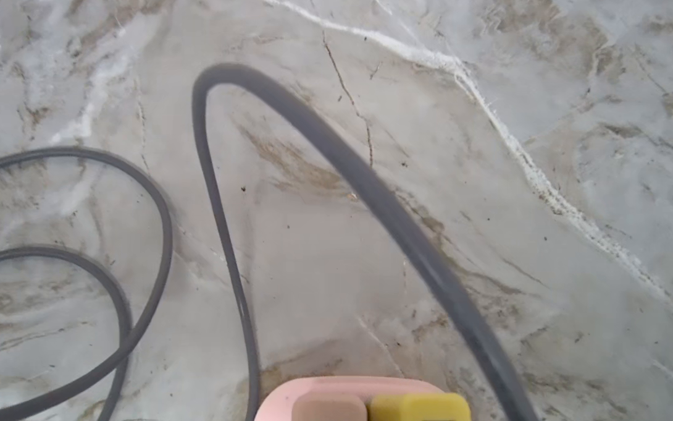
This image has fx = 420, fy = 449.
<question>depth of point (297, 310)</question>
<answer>8.7 inches</answer>
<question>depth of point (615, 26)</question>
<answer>12.5 inches</answer>
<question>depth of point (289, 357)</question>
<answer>8.3 inches</answer>
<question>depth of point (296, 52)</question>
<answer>11.5 inches</answer>
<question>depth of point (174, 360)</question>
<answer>8.1 inches</answer>
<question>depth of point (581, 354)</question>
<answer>8.8 inches</answer>
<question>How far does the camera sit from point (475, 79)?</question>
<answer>11.5 inches</answer>
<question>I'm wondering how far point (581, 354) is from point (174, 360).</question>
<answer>8.5 inches</answer>
